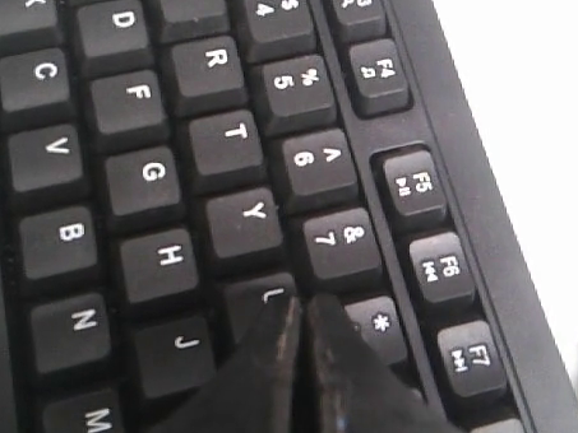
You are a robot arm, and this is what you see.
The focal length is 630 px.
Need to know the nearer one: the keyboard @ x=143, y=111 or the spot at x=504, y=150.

the keyboard @ x=143, y=111

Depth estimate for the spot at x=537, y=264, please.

~15.9 cm

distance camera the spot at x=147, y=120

~13.9 cm

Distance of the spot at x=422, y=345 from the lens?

~13.1 cm

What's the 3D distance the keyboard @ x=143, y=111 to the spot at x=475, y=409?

~9.4 cm

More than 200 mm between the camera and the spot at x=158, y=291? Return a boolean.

false

